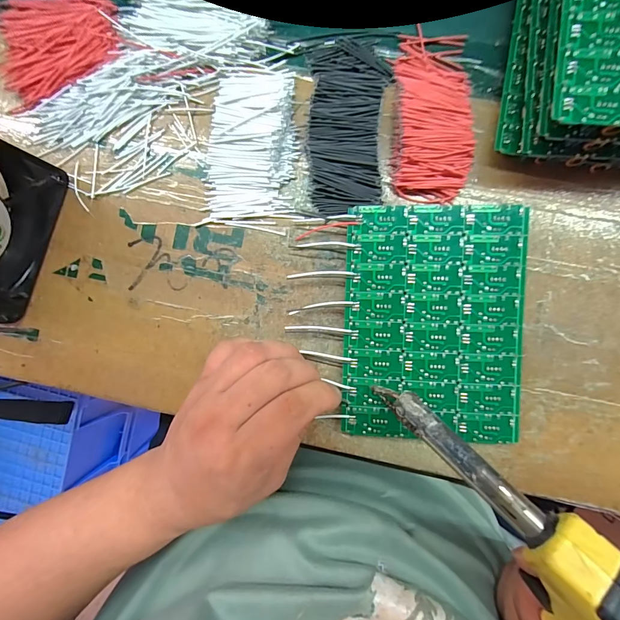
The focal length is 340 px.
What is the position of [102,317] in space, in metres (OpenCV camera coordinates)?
(-0.158, 0.006, 0.255)

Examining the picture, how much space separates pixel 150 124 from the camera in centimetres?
24.7

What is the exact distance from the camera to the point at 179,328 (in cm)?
25.1

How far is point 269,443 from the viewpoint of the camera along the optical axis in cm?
17.9

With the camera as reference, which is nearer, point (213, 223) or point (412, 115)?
point (412, 115)

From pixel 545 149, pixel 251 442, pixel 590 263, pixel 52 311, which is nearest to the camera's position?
pixel 251 442

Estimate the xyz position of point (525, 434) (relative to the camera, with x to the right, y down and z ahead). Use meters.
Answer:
(0.150, 0.087, 0.234)

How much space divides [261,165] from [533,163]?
0.604 feet

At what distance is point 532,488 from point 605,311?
131 millimetres

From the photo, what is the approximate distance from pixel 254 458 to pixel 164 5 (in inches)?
12.01

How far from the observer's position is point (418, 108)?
0.22 m

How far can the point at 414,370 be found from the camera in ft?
0.74

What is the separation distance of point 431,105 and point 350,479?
271 mm

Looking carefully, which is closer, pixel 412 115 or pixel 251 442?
pixel 251 442

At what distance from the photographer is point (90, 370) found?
0.26 metres

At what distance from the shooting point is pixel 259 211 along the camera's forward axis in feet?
0.79

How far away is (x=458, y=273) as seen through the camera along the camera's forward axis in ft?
0.72

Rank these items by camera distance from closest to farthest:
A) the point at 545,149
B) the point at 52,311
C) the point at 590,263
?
the point at 545,149, the point at 590,263, the point at 52,311

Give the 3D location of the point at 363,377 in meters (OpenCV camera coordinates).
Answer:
(0.037, 0.046, 0.230)

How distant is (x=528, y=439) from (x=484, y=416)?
0.04 metres

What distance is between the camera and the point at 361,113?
227 mm

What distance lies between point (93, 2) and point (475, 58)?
281 mm

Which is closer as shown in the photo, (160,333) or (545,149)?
(545,149)
